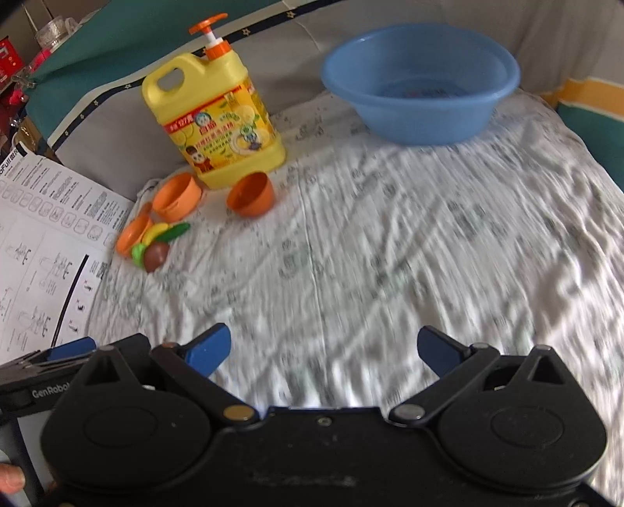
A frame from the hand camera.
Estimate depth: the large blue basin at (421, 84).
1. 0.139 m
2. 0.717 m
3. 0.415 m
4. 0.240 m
3
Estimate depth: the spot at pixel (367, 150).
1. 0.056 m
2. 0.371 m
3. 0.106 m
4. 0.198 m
2
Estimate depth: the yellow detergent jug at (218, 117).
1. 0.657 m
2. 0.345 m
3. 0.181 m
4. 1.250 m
2
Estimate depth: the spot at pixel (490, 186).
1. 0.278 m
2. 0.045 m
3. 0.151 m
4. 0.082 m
1
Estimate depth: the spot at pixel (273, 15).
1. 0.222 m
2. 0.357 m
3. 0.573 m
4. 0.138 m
2
